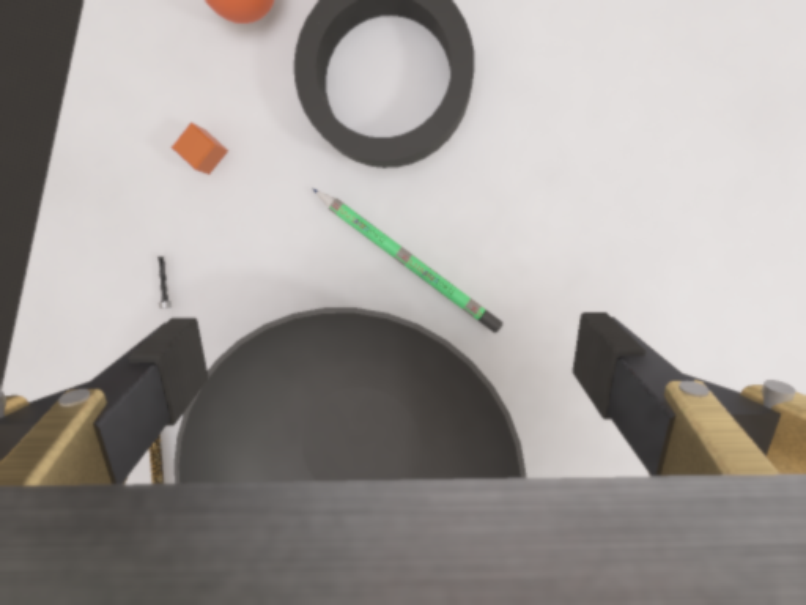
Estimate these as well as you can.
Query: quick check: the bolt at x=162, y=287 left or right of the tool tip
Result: left
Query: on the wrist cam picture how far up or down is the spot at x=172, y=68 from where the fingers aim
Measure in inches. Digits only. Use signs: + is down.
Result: -3.2
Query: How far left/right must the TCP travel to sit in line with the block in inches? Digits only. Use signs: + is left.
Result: 4.6
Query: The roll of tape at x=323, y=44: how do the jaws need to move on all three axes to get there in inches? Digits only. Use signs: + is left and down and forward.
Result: 1.6, -3.6, 7.7
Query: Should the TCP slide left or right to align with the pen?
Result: right
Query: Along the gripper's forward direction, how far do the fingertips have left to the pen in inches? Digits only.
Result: 6.5
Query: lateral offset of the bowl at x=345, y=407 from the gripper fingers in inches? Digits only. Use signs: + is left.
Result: 1.3
